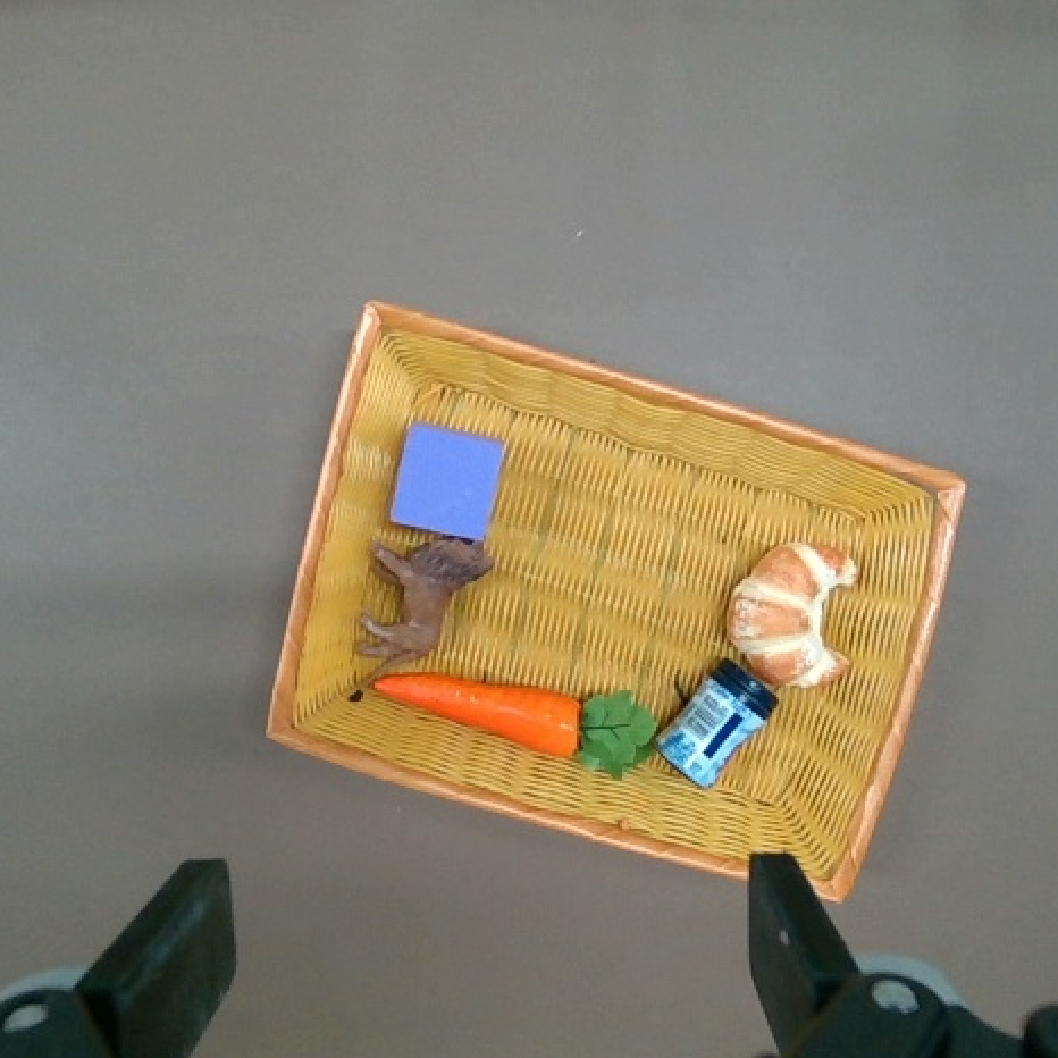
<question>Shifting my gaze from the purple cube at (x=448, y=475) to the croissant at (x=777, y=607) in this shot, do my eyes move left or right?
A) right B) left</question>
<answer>A</answer>
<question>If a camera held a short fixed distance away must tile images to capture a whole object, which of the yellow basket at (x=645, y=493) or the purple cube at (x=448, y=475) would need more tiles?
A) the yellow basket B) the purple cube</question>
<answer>A</answer>
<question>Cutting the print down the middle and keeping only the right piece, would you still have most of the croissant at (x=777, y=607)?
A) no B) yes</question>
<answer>B</answer>
